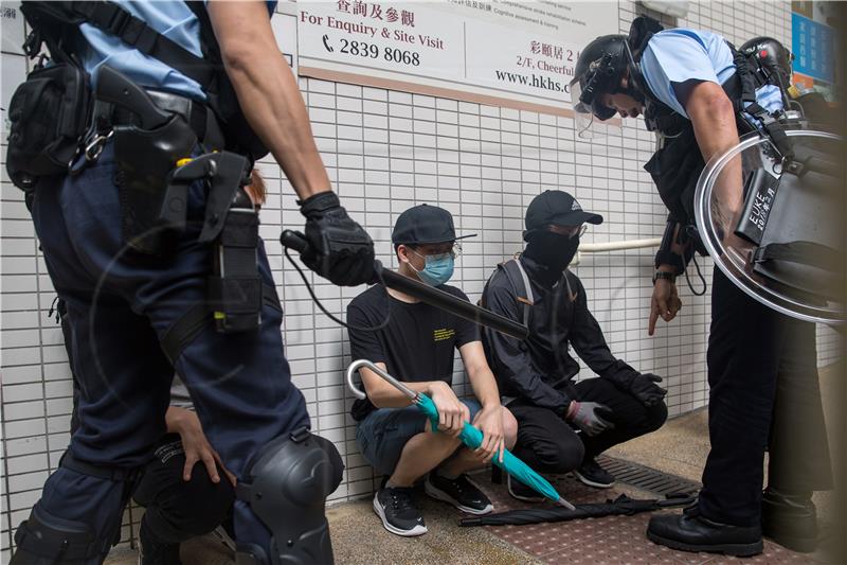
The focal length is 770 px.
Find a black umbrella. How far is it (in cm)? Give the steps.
Pixel: (580, 510)
Endpoints: (460, 523), (695, 499)
Size in the image = sqrt((695 - 460)^2 + (523 - 499)^2) = 236 px
True size ≈ 71.6 cm
Depth = focal length * true size / size in the image = 770 * 71.6 / 236 = 233.6 cm
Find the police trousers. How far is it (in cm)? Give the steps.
Pixel: (137, 356)
Endpoints: (83, 172), (245, 541)
Size in the image = sqrt((245 - 83)^2 + (541 - 172)^2) = 403 px
True size ≈ 70.9 cm
Depth = focal length * true size / size in the image = 770 * 70.9 / 403 = 135.5 cm
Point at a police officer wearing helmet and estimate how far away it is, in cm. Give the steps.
Pixel: (740, 327)
Endpoints: (660, 25), (782, 543)
Size in the image = sqrt((782 - 660)^2 + (543 - 25)^2) = 532 px
True size ≈ 142.9 cm
Depth = focal length * true size / size in the image = 770 * 142.9 / 532 = 206.8 cm
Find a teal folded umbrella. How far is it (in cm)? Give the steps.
Pixel: (464, 436)
Endpoints: (352, 364), (574, 508)
Size in the image = sqrt((574 - 352)^2 + (508 - 364)^2) = 265 px
True size ≈ 77.8 cm
Depth = focal length * true size / size in the image = 770 * 77.8 / 265 = 226.1 cm
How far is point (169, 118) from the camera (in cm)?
129.4
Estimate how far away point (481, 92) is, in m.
2.741
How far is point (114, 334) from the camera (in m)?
1.431
